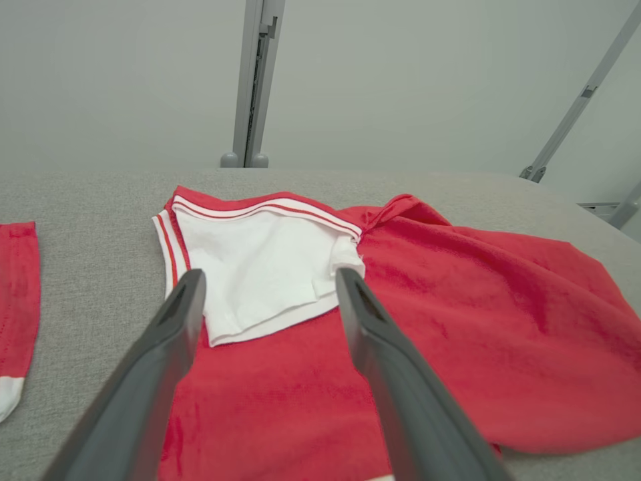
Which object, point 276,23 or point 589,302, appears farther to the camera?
point 276,23

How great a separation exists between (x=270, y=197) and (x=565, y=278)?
241mm

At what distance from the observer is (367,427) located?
16.4cm

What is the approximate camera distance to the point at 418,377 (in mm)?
68

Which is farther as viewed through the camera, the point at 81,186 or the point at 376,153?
the point at 376,153

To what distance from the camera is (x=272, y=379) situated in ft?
0.57

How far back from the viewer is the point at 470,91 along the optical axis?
0.88 metres

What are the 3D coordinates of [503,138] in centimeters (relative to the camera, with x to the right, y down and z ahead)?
(53.0, -29.8, 103.6)

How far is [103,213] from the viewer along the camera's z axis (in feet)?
0.86

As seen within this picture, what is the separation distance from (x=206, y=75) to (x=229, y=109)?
7.8cm

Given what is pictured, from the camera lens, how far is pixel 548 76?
0.95 meters

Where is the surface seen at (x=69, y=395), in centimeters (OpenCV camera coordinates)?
(-12.7, 7.9, 14.4)

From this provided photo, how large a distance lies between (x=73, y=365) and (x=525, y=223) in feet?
1.74

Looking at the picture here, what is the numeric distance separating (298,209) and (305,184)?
146 millimetres

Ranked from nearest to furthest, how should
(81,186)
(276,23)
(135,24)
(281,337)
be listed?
1. (281,337)
2. (81,186)
3. (135,24)
4. (276,23)

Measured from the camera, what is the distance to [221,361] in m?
0.18

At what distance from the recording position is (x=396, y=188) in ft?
1.49

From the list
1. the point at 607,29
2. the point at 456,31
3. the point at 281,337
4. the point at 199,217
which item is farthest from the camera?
the point at 607,29

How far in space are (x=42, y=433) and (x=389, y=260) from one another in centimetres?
24.0

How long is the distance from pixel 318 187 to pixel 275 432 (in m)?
0.29

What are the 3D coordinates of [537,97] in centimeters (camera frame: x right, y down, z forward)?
(59.8, -39.5, 98.4)

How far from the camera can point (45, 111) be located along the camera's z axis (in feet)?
1.68

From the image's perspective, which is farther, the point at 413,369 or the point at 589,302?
the point at 589,302
